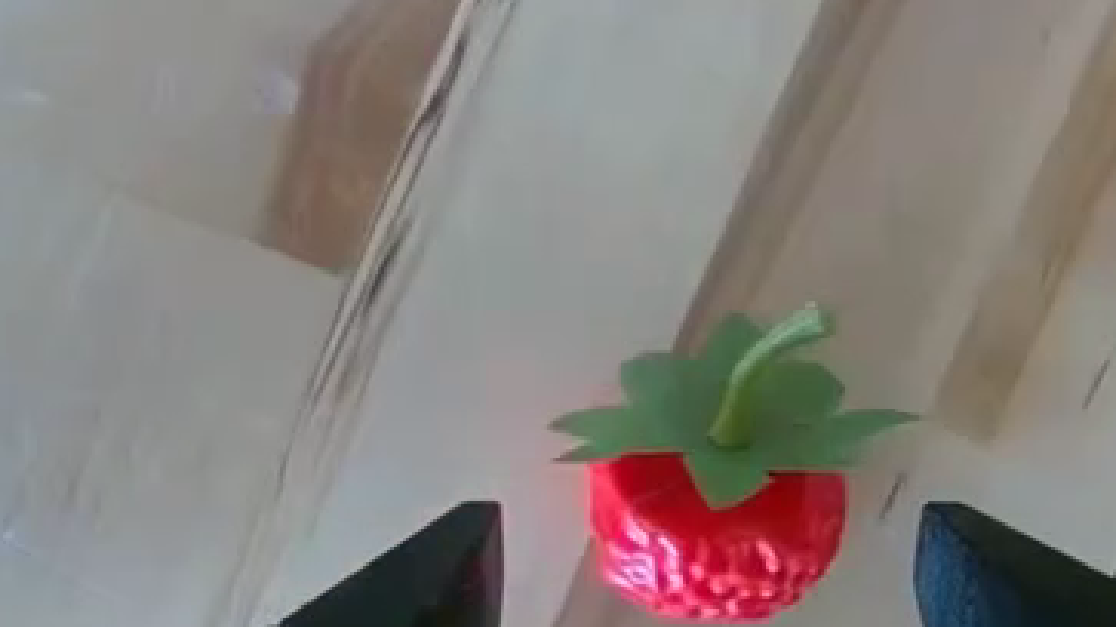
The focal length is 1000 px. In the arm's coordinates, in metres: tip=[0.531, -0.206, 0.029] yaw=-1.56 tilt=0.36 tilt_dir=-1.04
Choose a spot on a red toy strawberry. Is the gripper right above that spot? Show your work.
Red toy strawberry: at (714, 527)
Spot straight below the gripper: (707, 532)
Error right in the picture: about 0.001 m
Error up in the picture: about 0.000 m
Picture right, in the arm's axes = (cos(yaw), sin(yaw)) = (cos(-1.56), sin(-1.56)) = (0.011, -1.000)
Picture up, in the arm's axes = (-sin(yaw), cos(yaw)) = (1.000, 0.011)
Move = error right * picture right + error up * picture up = 0.001 * (0.011, -1.000) + 0.000 * (1.000, 0.011) = (0.000, -0.001) m
New position = tip + move = (0.531, -0.206) + (0.000, -0.001) = (0.531, -0.207) m
Length of the move = sqrt(0.000^2 + (-0.001)^2) = 0.001 m
Lined up (within 0.02 m)? 0.001 < 0.02, so yes
